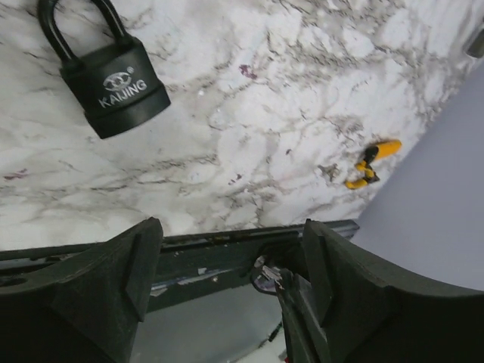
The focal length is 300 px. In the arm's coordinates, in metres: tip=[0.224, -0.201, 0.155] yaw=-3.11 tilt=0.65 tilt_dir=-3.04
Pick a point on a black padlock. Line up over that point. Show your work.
Black padlock: at (116, 86)
Spot straight below the gripper: (141, 121)
Gap right in the picture: about -0.007 m
Gap up in the picture: about 0.026 m
Picture right, in the arm's axes = (cos(yaw), sin(yaw)) = (cos(-3.11), sin(-3.11)) = (-1.000, -0.032)
Picture up, in the arm's axes = (-sin(yaw), cos(yaw)) = (0.032, -1.000)
Move = gap right * picture right + gap up * picture up = -0.007 * (-1.000, -0.032) + 0.026 * (0.032, -1.000) = (0.008, -0.026) m
Goal = tip + move = (0.224, -0.201) + (0.008, -0.026) = (0.232, -0.227) m
Length of the move = sqrt(0.008^2 + (-0.026)^2) = 0.027 m
Lined up to begin with (within 0.02 m)? 0.027 >= 0.02, so no
